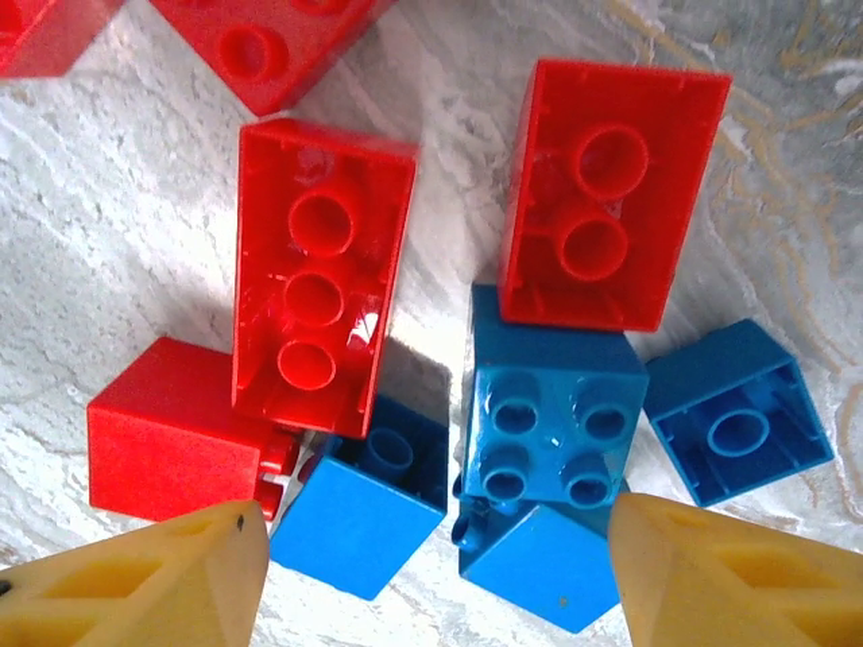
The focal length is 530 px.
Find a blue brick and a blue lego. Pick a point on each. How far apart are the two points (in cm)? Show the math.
Blue brick: pixel (556, 396), depth: about 9.7 cm
Blue lego: pixel (730, 410), depth: about 11.6 cm
Offset in the image plane: about 4.4 cm
Depth offset = 11.6 - 9.7 = 1.9 cm
Total distance = sqrt(offset in the image plane^2 + depth offset^2) = sqrt(4.4^2 + 1.9^2) = 4.8 cm
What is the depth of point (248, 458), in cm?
11.5
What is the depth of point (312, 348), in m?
0.12
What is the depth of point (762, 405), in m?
0.12
